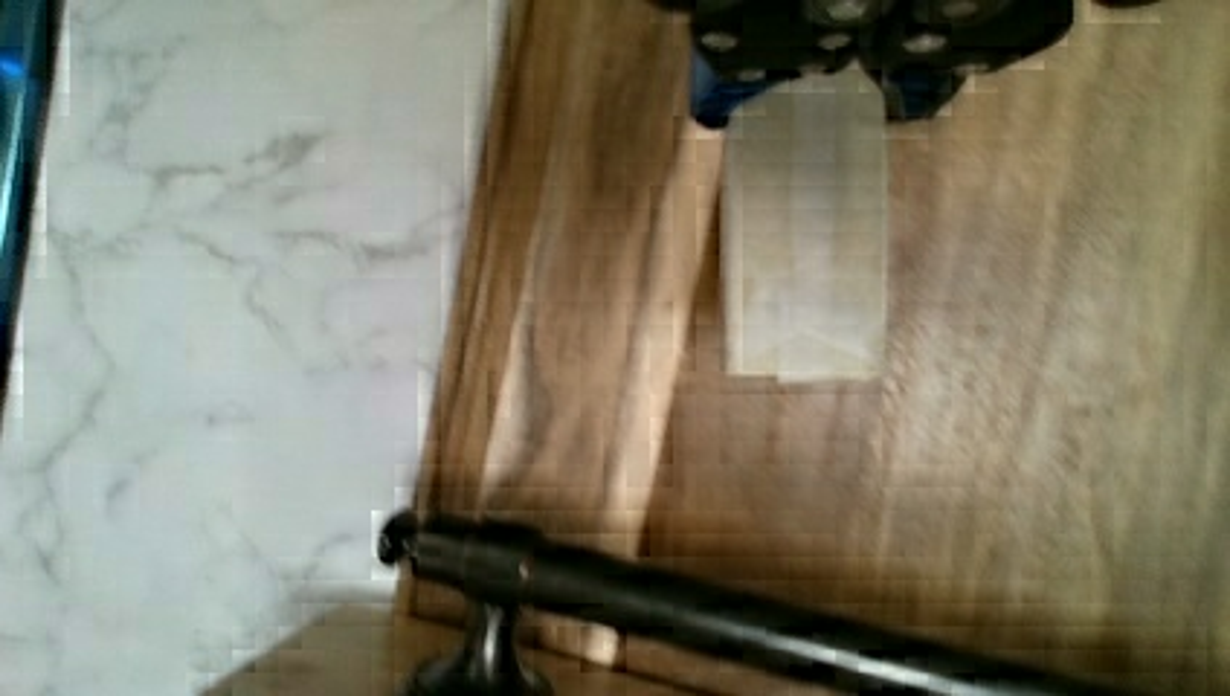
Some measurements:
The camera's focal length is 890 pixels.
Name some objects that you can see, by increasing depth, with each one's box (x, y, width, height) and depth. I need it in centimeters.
1. wooden tray: [421, 0, 809, 693], 31.0 cm
2. blue object: [0, 0, 52, 394], 39.3 cm

